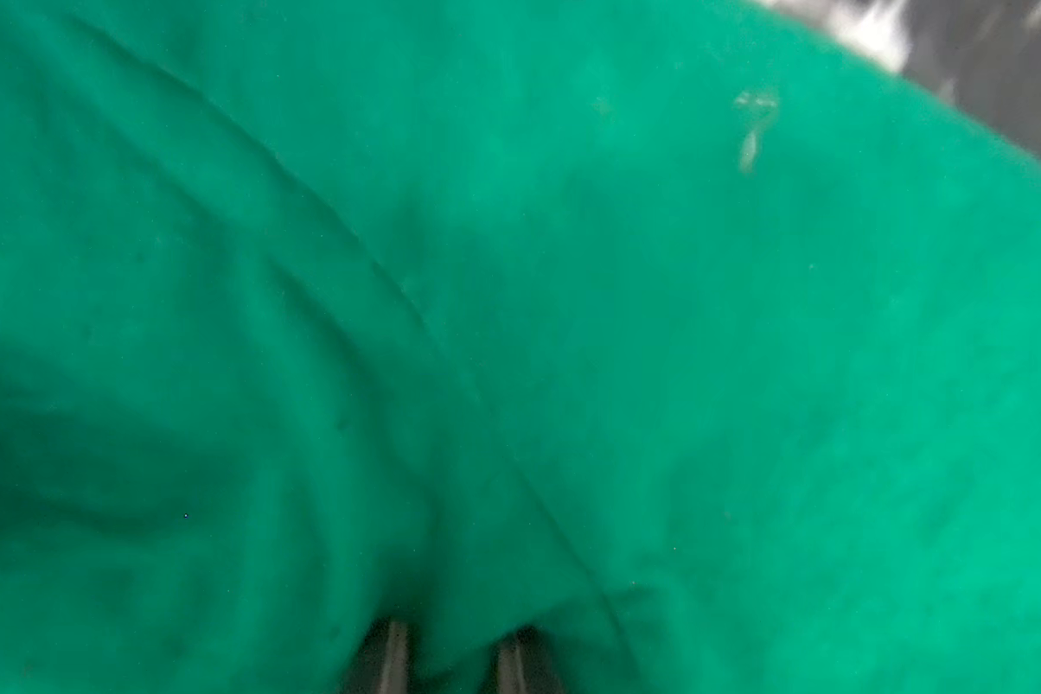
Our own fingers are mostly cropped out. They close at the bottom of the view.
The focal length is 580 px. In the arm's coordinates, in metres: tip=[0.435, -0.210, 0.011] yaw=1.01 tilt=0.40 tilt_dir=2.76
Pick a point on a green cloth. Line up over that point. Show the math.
Green cloth: at (242, 271)
Going straight down, the gripper lands at: (460, 654)
Error right in the picture: about -0.034 m
Error up in the picture: about 0.059 m
Picture right, in the arm's axes = (cos(yaw), sin(yaw)) = (cos(1.01), sin(1.01)) = (0.532, 0.847)
Picture up, in the arm's axes = (-sin(yaw), cos(yaw)) = (-0.847, 0.532)
Move = error right * picture right + error up * picture up = -0.034 * (0.532, 0.847) + 0.059 * (-0.847, 0.532) = (-0.068, 0.003) m
Goal = tip + move = (0.435, -0.210) + (-0.068, 0.003) = (0.367, -0.207) m
Distance to move = sqrt((-0.068)^2 + 0.003^2) = 0.068 m
Lined up already (within 0.02 m)? 0.068 >= 0.02, so no
